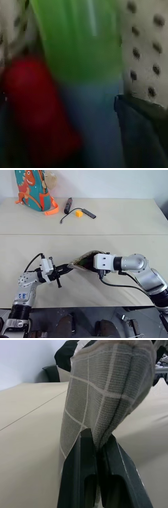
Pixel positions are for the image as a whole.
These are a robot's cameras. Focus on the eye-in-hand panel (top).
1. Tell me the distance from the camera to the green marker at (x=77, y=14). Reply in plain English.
Looking through the camera, the green marker at (x=77, y=14) is about 95 mm away.
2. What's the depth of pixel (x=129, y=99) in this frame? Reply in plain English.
The camera depth at pixel (x=129, y=99) is 97 mm.
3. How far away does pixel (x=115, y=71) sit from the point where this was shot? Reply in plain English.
Pixel (x=115, y=71) has a depth from the camera of 106 mm.
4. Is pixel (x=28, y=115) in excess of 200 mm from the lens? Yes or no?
No.
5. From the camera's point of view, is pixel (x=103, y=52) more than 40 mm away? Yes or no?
Yes.
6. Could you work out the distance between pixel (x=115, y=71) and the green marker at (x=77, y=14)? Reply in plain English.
The vector from pixel (x=115, y=71) to the green marker at (x=77, y=14) has a length of 22 mm.
